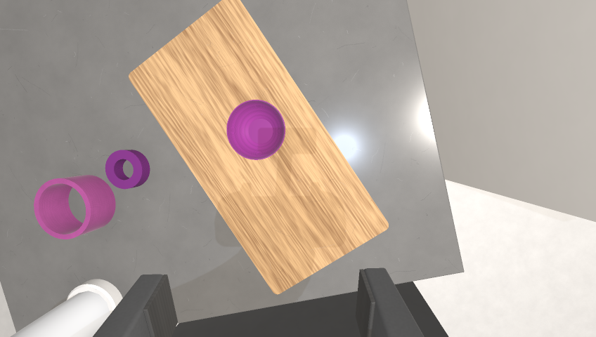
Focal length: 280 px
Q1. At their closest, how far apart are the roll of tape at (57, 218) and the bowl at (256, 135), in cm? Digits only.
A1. 22.2

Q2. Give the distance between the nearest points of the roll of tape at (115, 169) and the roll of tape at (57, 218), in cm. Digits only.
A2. 2.0

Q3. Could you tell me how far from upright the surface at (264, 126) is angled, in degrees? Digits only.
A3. 90

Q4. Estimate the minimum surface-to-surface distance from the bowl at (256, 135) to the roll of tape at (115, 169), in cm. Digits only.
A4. 14.7

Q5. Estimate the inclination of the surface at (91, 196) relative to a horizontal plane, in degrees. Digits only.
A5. 89

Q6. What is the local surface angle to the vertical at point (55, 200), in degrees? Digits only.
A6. 0

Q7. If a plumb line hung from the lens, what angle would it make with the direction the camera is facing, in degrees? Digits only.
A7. 7

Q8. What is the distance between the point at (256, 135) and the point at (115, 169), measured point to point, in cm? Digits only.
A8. 22.5

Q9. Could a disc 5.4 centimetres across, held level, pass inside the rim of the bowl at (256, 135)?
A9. Yes.

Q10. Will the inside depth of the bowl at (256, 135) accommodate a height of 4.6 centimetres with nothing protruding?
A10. No.

